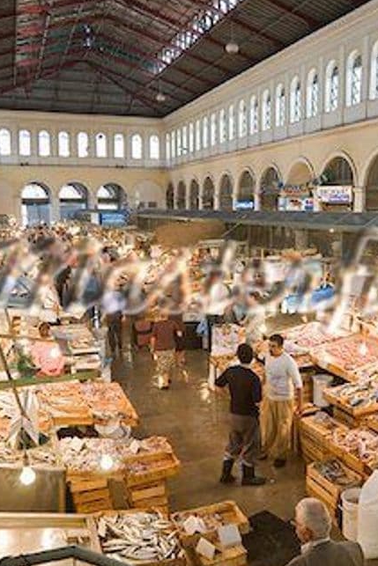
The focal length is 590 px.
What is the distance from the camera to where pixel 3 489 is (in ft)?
20.2

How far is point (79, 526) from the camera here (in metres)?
5.49

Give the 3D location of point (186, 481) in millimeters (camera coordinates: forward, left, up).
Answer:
(8019, 31, -2731)

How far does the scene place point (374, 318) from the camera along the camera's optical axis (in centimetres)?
1039

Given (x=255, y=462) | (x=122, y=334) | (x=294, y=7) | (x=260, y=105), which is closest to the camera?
(x=255, y=462)

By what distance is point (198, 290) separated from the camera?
15692 mm

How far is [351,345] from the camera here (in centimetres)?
1032

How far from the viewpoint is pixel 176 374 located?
1323 cm

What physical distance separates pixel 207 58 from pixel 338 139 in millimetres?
12237

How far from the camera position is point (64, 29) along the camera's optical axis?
114 ft

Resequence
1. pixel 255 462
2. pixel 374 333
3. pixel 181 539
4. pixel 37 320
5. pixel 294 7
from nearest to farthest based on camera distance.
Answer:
pixel 181 539 < pixel 255 462 < pixel 374 333 < pixel 37 320 < pixel 294 7

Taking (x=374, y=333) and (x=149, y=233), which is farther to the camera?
(x=149, y=233)

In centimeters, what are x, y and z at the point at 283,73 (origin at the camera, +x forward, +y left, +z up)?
(2524, -405, 893)

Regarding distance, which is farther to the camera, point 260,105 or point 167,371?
point 260,105

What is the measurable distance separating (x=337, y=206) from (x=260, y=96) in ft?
31.4

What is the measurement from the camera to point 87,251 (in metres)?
14.5

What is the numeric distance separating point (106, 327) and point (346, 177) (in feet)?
36.6

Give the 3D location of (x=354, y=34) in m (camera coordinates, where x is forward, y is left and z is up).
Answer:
(19.68, -5.57, 8.31)

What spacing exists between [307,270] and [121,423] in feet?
14.2

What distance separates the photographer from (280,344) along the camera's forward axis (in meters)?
8.27

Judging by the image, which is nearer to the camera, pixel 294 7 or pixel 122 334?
pixel 122 334

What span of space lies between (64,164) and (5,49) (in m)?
14.8

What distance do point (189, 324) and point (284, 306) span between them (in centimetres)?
383
